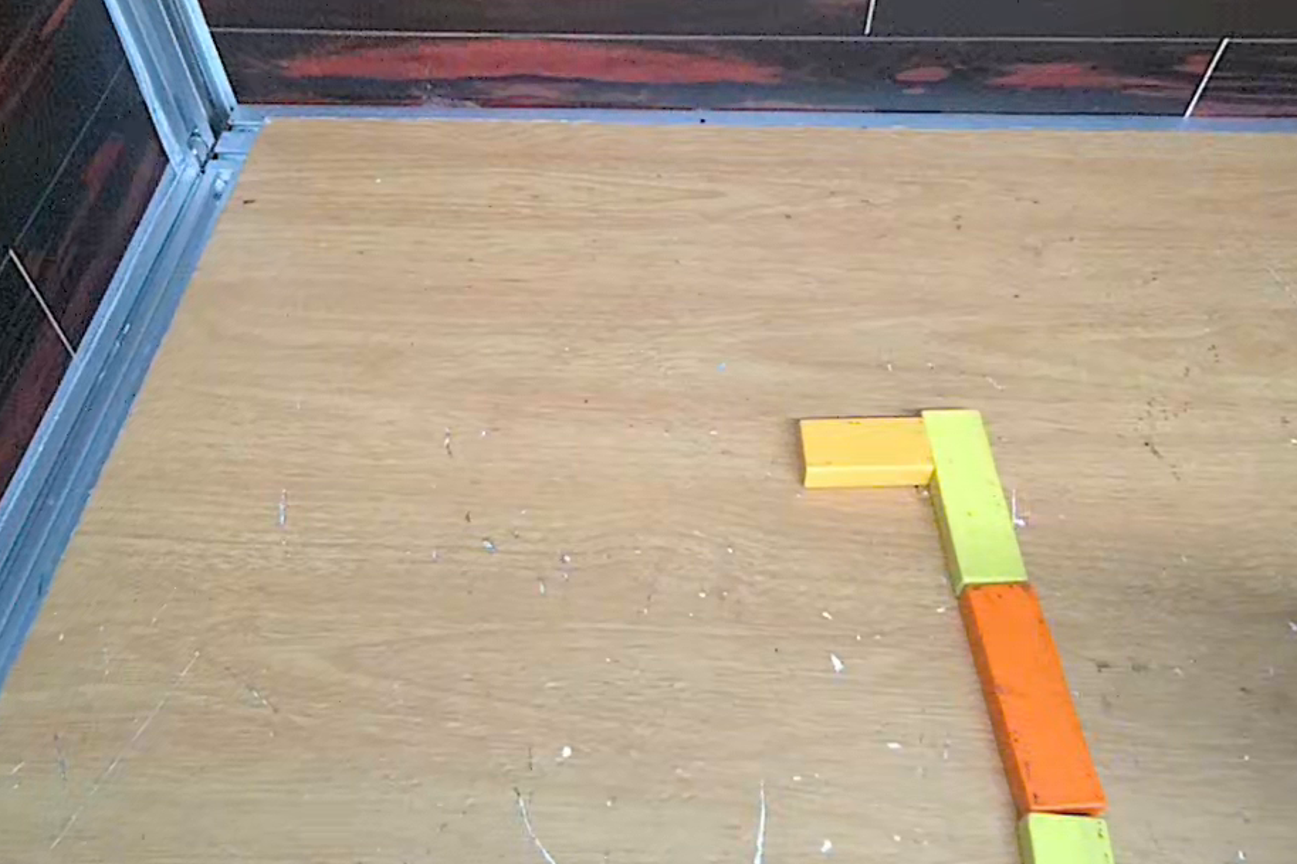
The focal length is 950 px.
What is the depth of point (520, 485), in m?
0.459
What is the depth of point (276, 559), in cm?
43.9
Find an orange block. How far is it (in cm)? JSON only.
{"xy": [1018, 660], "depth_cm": 38.9}
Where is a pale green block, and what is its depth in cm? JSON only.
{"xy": [969, 490], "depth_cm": 43.7}
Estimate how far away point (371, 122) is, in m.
0.636
